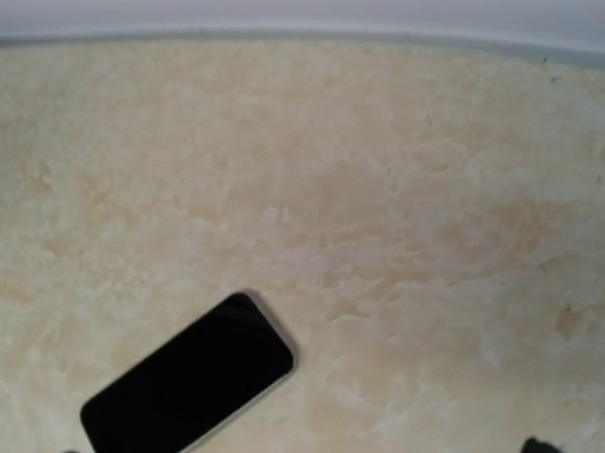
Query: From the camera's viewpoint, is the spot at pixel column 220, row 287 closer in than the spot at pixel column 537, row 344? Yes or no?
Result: No
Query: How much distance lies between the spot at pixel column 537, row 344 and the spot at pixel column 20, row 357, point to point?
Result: 37.9 centimetres
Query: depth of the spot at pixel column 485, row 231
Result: 31.7 centimetres
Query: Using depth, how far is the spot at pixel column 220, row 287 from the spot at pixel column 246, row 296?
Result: 2.4 centimetres
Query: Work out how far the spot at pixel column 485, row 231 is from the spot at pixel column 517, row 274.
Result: 3.7 centimetres
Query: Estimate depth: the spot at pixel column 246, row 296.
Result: 32.8 centimetres
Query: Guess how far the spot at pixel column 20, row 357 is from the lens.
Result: 34.9 centimetres
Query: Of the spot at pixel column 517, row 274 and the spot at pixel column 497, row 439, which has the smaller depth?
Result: The spot at pixel column 497, row 439
